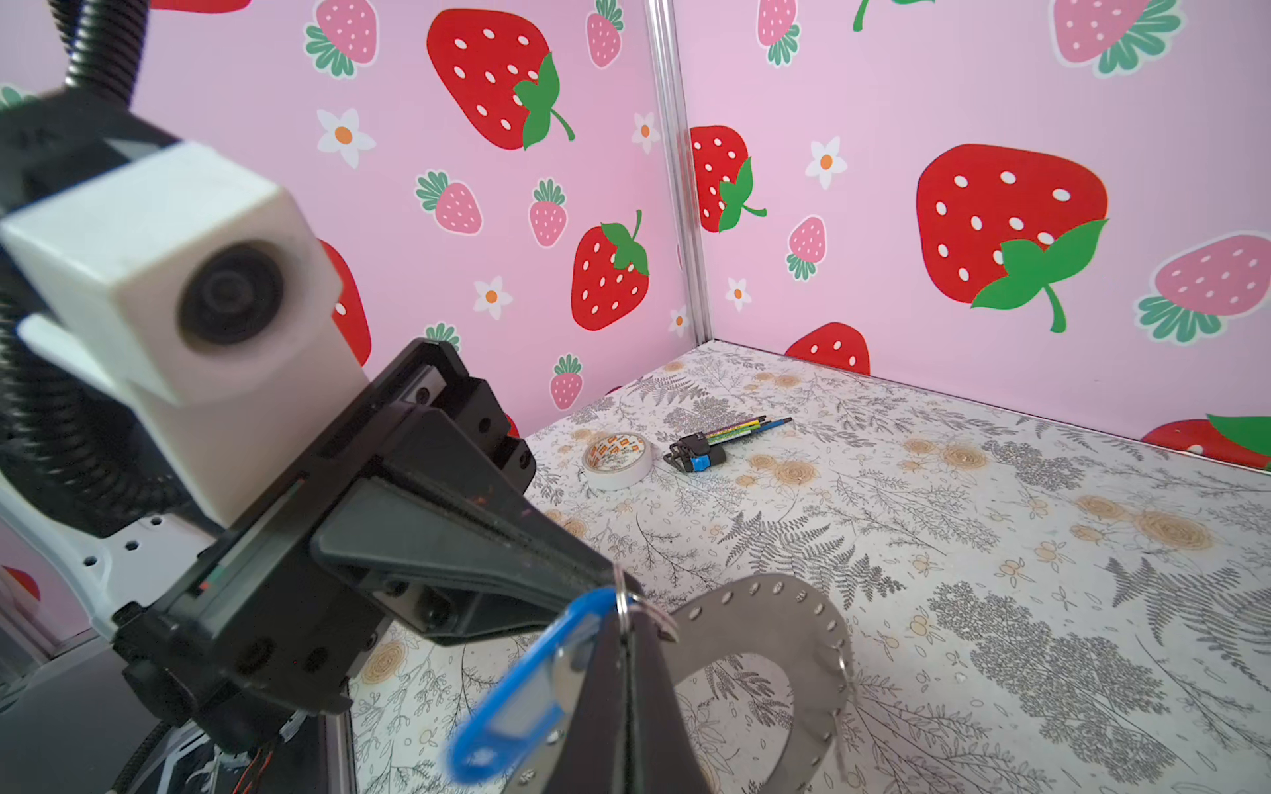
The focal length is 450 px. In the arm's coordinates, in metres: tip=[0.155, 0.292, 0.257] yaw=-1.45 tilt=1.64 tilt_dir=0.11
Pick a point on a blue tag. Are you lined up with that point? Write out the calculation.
Blue tag: pixel (578, 616)
Going straight down, the gripper lands: below the picture
Offset right in the picture ≈ -0.009 m
Offset up in the picture ≈ 0.007 m
Picture right, in the arm's axes = (cos(yaw), sin(yaw)) = (cos(-1.45), sin(-1.45)) = (0.121, -0.993)
Picture up, in the arm's axes = (-sin(yaw), cos(yaw)) = (0.993, 0.121)
Move = offset right × picture right + offset up × picture up = -0.009 × (0.121, -0.993) + 0.007 × (0.993, 0.121) = (0.006, 0.010) m
Target = tip + move = (0.155, 0.292) + (0.006, 0.010) = (0.161, 0.302) m
Length of the move = √(0.006² + 0.010²) = 0.012 m
Lined up (within 0.02 m)? 0.012 < 0.02, so yes
